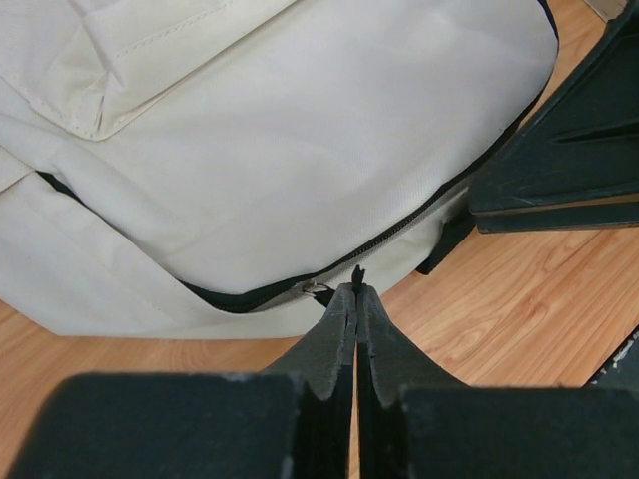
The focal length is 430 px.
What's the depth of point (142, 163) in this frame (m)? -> 0.225m
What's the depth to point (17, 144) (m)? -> 0.223m
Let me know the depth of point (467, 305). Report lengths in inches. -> 10.5in
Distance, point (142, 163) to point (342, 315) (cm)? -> 15.9cm
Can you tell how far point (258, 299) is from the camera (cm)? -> 21.2cm
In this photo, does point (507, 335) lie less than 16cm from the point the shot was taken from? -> no
